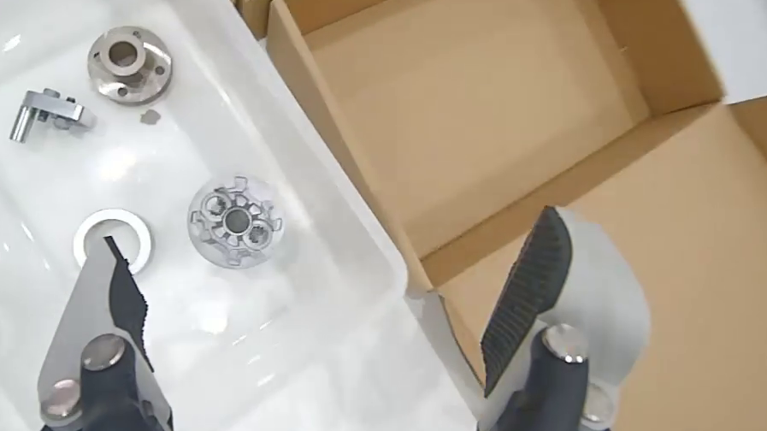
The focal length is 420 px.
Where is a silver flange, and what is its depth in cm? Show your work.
Location: (129, 64)
Edge pixels: (87, 65), (172, 65)
Span in the image = 172 - 87 = 85 px
Physical span ≈ 5.7 cm
Distance from the camera = focal length · physical span / span in the image = 420 · 5.7 / 85 = 28.2 cm
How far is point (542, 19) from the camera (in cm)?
37.4
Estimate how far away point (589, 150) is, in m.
0.373
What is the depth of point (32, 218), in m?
0.279
